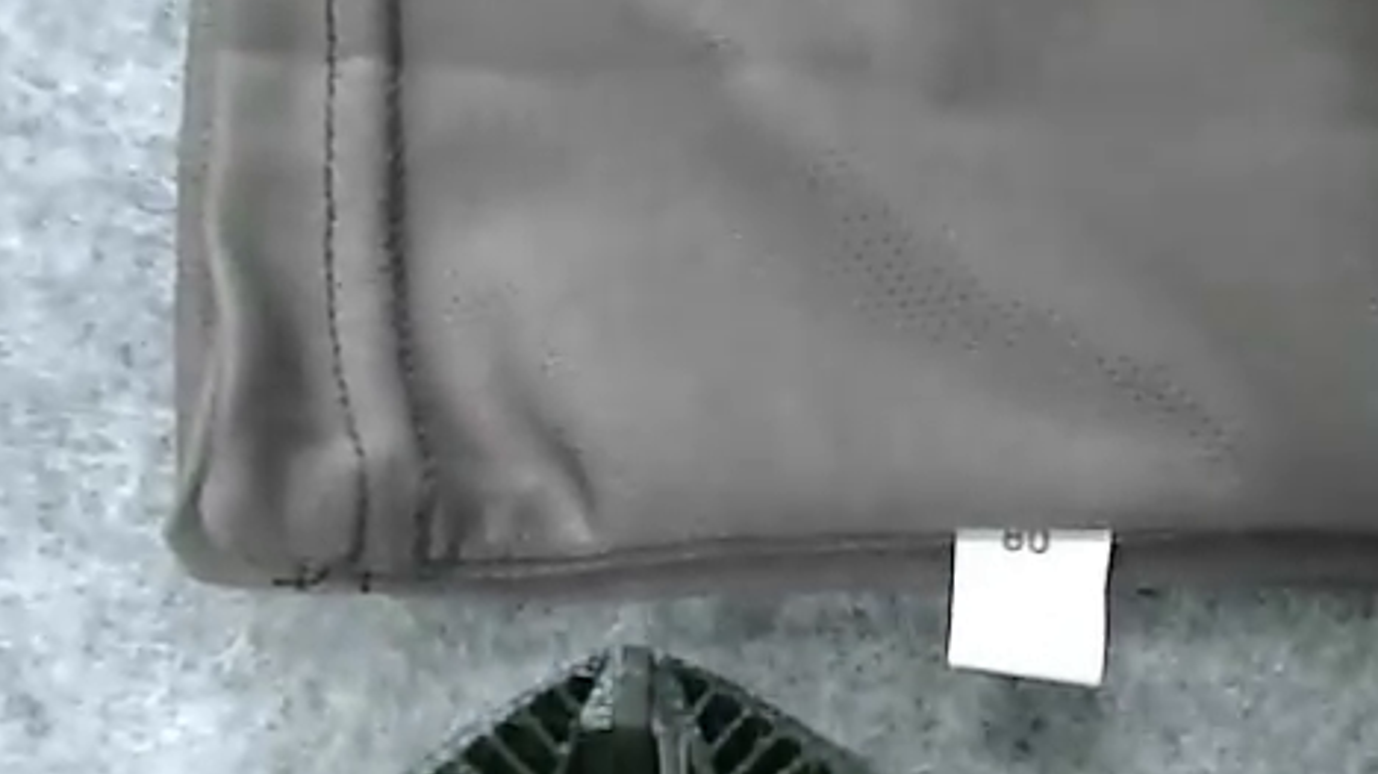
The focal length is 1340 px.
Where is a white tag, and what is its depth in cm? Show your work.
Pixel: (1032, 601)
Opposite edges: (948, 600), (1104, 609)
Size in pixels = √((1104 − 948)² + (609 − 600)²) = 156 px
True size ≈ 1.4 cm
Depth = focal length × true size / size in pixels = 1340 × 1.4 / 156 = 12.0 cm
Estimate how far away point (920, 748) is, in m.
0.137
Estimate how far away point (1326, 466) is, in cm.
13.0
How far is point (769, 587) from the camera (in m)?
0.133
